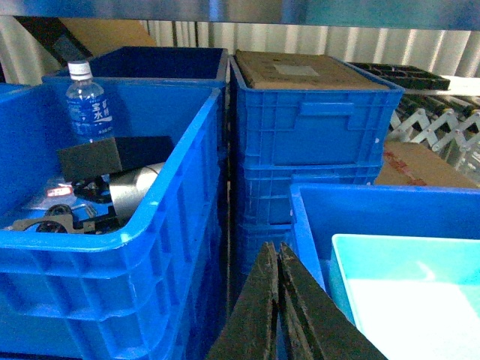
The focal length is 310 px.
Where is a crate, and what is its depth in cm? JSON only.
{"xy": [287, 127], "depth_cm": 59.6}
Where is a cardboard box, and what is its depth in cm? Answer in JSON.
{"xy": [265, 70], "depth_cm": 70.5}
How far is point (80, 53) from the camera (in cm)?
88.7
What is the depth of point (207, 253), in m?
0.540
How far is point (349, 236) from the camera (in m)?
0.505
